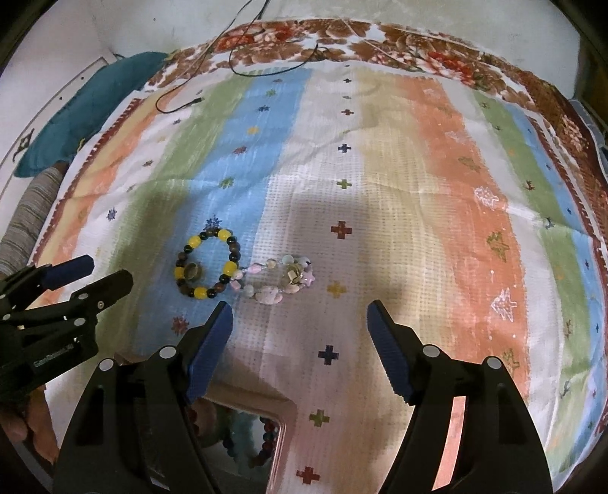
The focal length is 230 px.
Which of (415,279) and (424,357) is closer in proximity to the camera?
(424,357)

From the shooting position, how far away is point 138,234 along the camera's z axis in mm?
244

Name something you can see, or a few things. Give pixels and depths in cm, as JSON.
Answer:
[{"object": "box", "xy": [279, 425], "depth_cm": 10.0}]

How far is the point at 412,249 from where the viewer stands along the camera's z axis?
20.3 cm

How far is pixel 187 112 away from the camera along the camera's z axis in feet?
1.217

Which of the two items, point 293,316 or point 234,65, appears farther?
point 234,65

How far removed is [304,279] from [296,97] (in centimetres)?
32.6

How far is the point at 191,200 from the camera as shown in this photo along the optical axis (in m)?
0.261

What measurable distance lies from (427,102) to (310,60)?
308mm

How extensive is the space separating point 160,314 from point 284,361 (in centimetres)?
13.5

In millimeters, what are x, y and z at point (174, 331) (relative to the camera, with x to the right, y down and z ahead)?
(-124, 80, 191)

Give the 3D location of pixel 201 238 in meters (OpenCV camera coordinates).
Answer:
(-0.110, -0.011, 0.235)

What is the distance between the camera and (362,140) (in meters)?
0.270

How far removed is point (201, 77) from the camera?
1.514 ft

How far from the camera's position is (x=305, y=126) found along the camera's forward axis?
0.305 metres

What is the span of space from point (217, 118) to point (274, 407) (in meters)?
0.415

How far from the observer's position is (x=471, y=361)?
0.497ft

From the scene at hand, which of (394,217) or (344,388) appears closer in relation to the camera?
(344,388)
